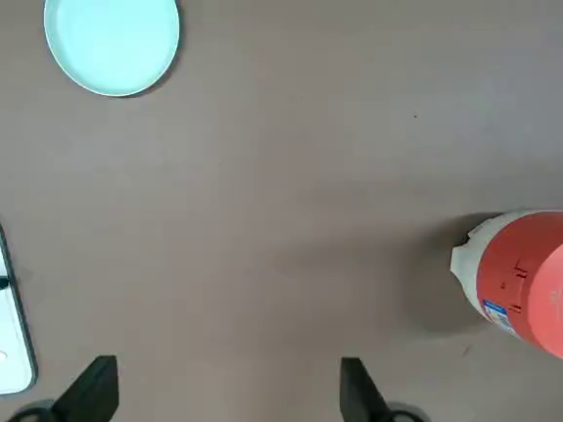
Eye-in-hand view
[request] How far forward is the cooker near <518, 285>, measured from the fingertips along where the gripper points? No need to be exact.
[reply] about 29 cm
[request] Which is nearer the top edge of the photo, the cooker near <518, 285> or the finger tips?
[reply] the cooker near <518, 285>
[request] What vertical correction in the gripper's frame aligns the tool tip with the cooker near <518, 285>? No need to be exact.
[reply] down: 4 cm
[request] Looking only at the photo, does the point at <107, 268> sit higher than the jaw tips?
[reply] yes
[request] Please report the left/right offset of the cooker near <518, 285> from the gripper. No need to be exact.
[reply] right: 32 cm
